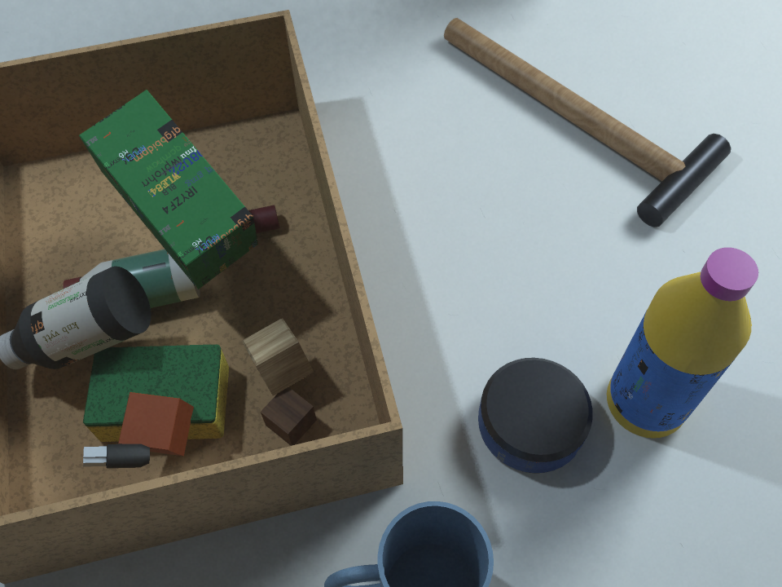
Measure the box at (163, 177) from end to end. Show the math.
Physical span ≈ 14.6 cm
Edges: (111, 113), (233, 262)
Apparent span = √((233 - 111)² + (262 - 113)²) = 193 px
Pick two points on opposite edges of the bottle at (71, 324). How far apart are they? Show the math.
Physical span ≈ 5.3 cm
Edges: (57, 291), (86, 357)
Apparent span = √((86 - 57)² + (357 - 291)²) = 72 px
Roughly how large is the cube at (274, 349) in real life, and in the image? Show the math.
Physical span ≈ 4.8 cm
Edges: (263, 329), (293, 383)
Apparent span = √((293 - 263)² + (383 - 329)²) = 62 px
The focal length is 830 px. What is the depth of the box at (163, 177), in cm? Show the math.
Distance = focal length · physical span / apparent span = 830 · 14.6 / 193 = 62.8 cm
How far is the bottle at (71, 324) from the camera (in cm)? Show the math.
Distance = focal length · physical span / apparent span = 830 · 5.3 / 72 = 61.1 cm
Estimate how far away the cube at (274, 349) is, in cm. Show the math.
Distance = focal length · physical span / apparent span = 830 · 4.8 / 62 = 64.3 cm
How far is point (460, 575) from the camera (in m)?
0.597
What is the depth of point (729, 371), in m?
0.678
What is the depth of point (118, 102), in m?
0.760
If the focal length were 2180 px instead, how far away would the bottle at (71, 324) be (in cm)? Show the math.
Distance = focal length · physical span / apparent span = 2180 · 5.3 / 72 = 160.5 cm
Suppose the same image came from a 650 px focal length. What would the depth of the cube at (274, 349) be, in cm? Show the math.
Distance = focal length · physical span / apparent span = 650 · 4.8 / 62 = 50.3 cm
